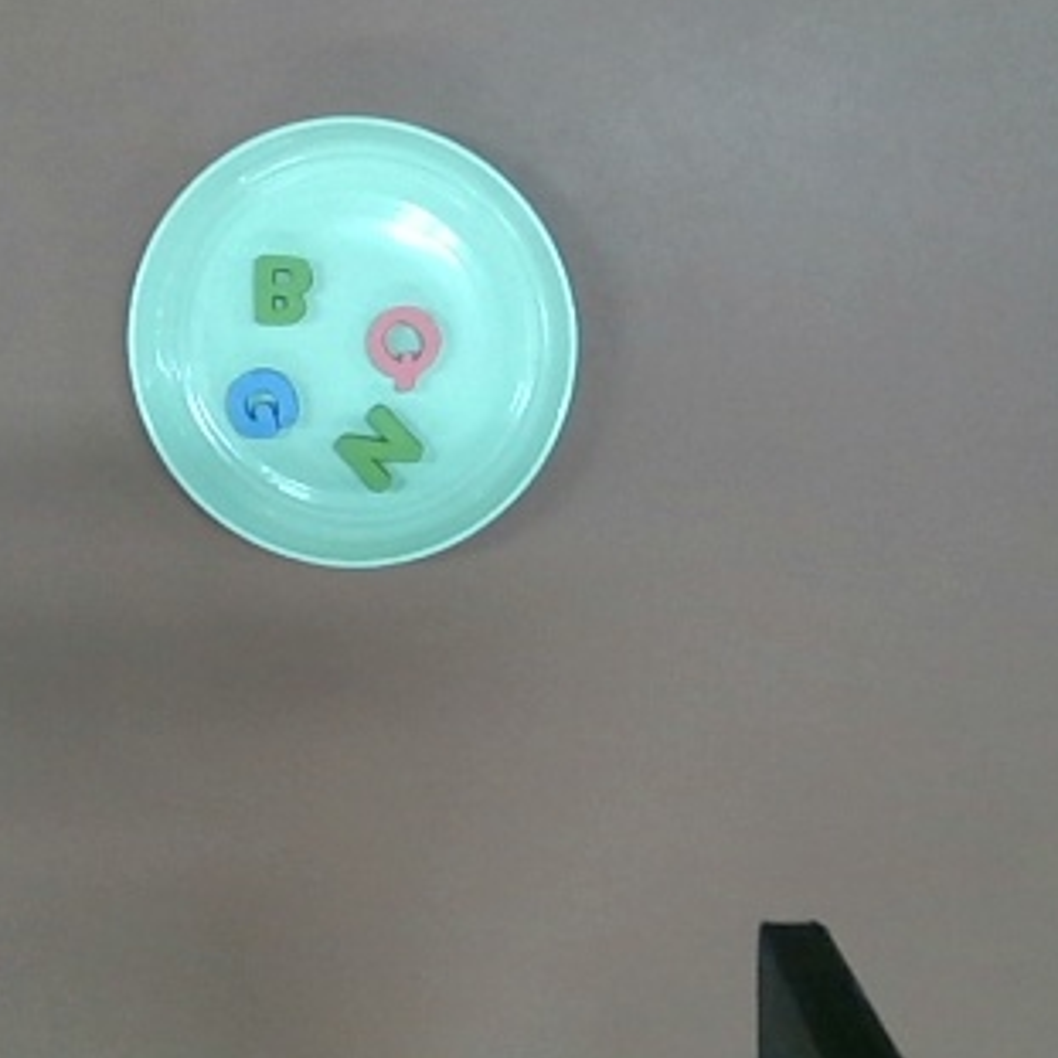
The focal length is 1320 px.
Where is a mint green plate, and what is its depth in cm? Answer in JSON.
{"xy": [355, 318], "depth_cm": 60.1}
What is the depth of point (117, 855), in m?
0.647
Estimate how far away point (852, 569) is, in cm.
61.5
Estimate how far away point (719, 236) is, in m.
0.593
